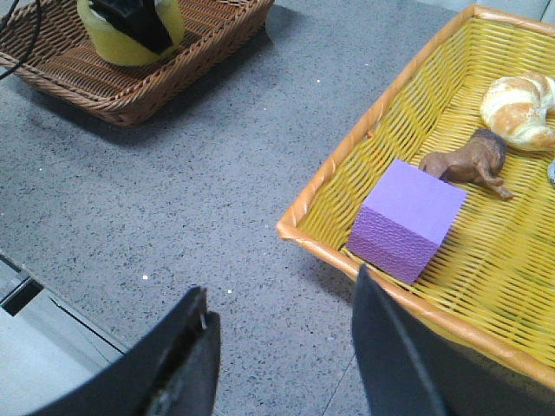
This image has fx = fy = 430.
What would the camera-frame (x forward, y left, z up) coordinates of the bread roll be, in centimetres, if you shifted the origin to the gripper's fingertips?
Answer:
29.7, -22.8, 12.0
